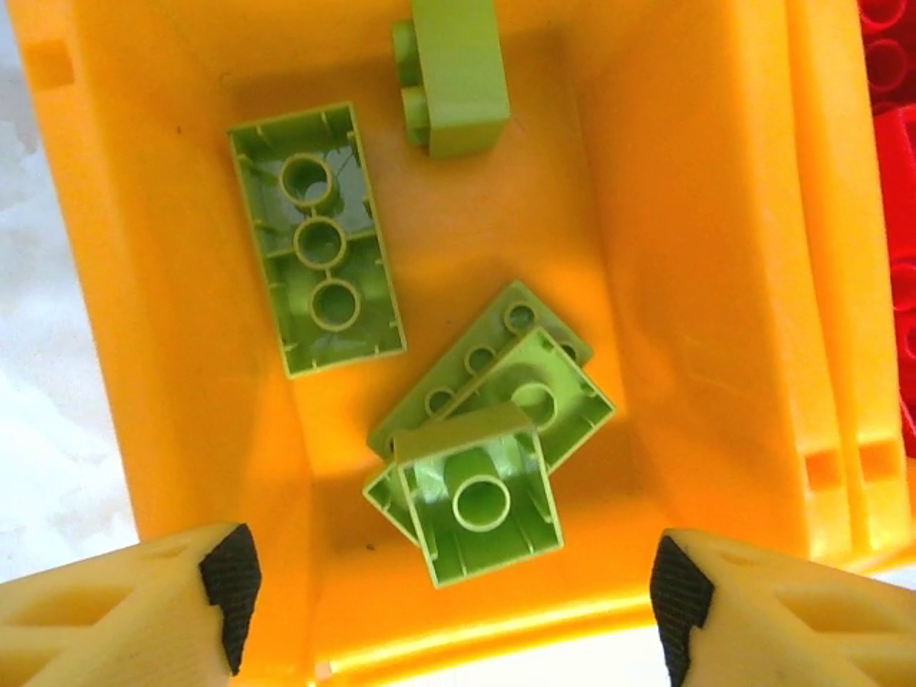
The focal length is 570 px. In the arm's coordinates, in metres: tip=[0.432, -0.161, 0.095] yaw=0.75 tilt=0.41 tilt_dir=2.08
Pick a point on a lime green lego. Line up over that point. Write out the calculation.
Lime green lego: pixel (301, 163)
Spot straight below the gripper: (436, 486)
Error right in the image ~ -0.032 m
Error up in the image ~ 0.077 m
Image right, in the arm's axes = (cos(yaw), sin(yaw)) = (cos(0.75), sin(0.75)) = (0.732, 0.682)
Image up, in the arm's axes = (-sin(yaw), cos(yaw)) = (-0.682, 0.732)
Move = error right * image right + error up * image up = -0.032 * (0.732, 0.682) + 0.077 * (-0.682, 0.732) = (-0.076, 0.035) m
Goal = tip + move = (0.432, -0.161) + (-0.076, 0.035) = (0.356, -0.126) m
Distance to move = sqrt((-0.076)**2 + 0.035**2) = 0.084 m
Already lined up (within 0.02 m)? 0.084 >= 0.02, so no
